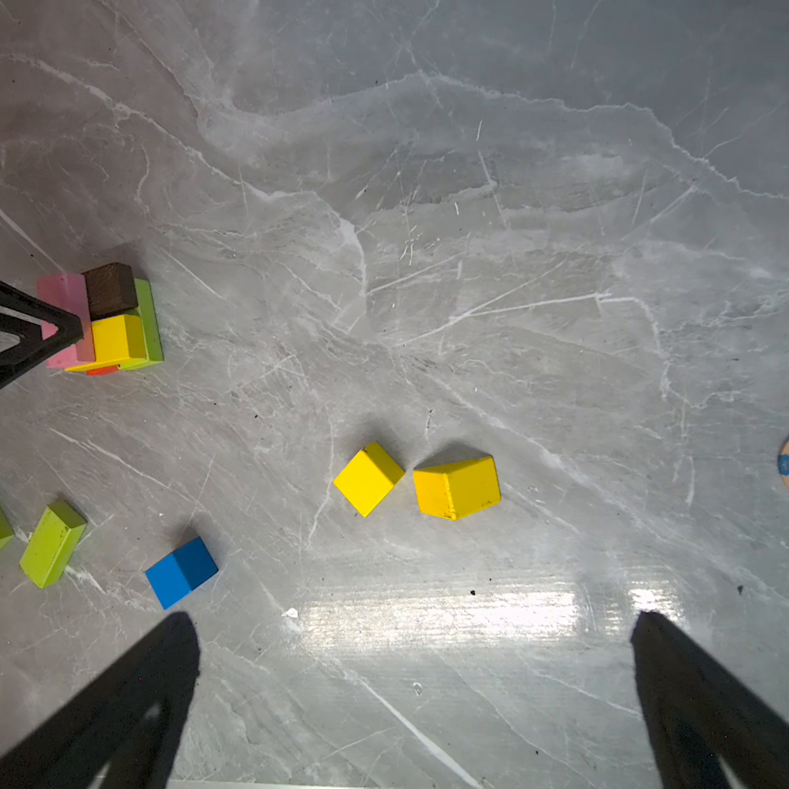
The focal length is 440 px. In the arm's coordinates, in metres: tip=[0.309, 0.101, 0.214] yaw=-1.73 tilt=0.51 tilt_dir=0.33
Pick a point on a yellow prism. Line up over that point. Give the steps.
Yellow prism: pixel (457, 487)
Where the gripper would land: (486, 459)
Gap right in the image ≈ -0.016 m
Gap up in the image ≈ -0.014 m
Image right, in the arm's axes = (cos(yaw), sin(yaw)) = (cos(-1.73), sin(-1.73)) = (-0.159, -0.987)
Image up, in the arm's axes = (-sin(yaw), cos(yaw)) = (0.987, -0.159)
Move = gap right × image right + gap up × image up = -0.016 × (-0.159, -0.987) + (-0.014) × (0.987, -0.159) = (-0.011, 0.018) m
Target = tip + move = (0.309, 0.101) + (-0.011, 0.018) = (0.298, 0.119) m
Distance to move = √((-0.011)² + 0.018²) = 0.021 m
Lined up before the move (within 0.02 m)? 0.021 ≥ 0.02, so no
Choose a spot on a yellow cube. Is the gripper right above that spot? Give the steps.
Yellow cube: pixel (369, 478)
Where the gripper would land: (486, 459)
Gap right in the image ≈ -0.070 m
Gap up in the image ≈ -0.010 m
Image right, in the arm's axes = (cos(yaw), sin(yaw)) = (cos(-1.73), sin(-1.73)) = (-0.159, -0.987)
Image up, in the arm's axes = (-sin(yaw), cos(yaw)) = (0.987, -0.159)
Move = gap right × image right + gap up × image up = -0.070 × (-0.159, -0.987) + (-0.010) × (0.987, -0.159) = (0.001, 0.071) m
Target = tip + move = (0.309, 0.101) + (0.001, 0.071) = (0.310, 0.172) m
Distance to move = √(0.001² + 0.071²) = 0.071 m
Lined up (within 0.02 m)? 0.071 ≥ 0.02, so no
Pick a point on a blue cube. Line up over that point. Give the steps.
Blue cube: pixel (181, 573)
Where the gripper would land: (486, 459)
Gap right in the image ≈ -0.211 m
Gap up in the image ≈ -0.080 m
Image right, in the arm's axes = (cos(yaw), sin(yaw)) = (cos(-1.73), sin(-1.73)) = (-0.159, -0.987)
Image up, in the arm's axes = (-sin(yaw), cos(yaw)) = (0.987, -0.159)
Move = gap right × image right + gap up × image up = -0.211 × (-0.159, -0.987) + (-0.080) × (0.987, -0.159) = (-0.045, 0.221) m
Target = tip + move = (0.309, 0.101) + (-0.045, 0.221) = (0.264, 0.322) m
Distance to move = √((-0.045)² + 0.221²) = 0.226 m
Lined up before the move (within 0.02 m)? 0.226 ≥ 0.02, so no
